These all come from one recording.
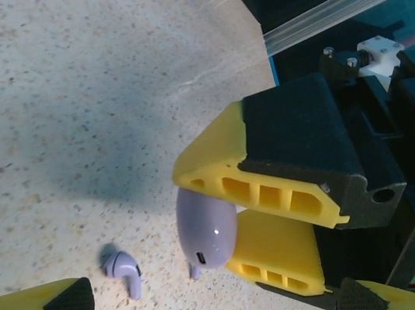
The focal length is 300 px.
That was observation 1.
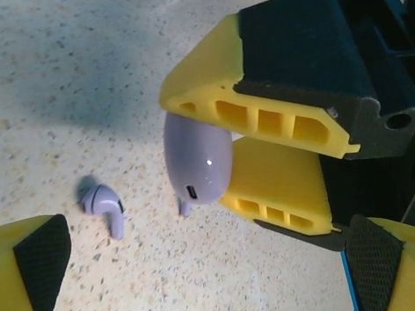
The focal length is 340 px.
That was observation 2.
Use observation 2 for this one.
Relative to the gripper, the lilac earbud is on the left.
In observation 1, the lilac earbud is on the left.
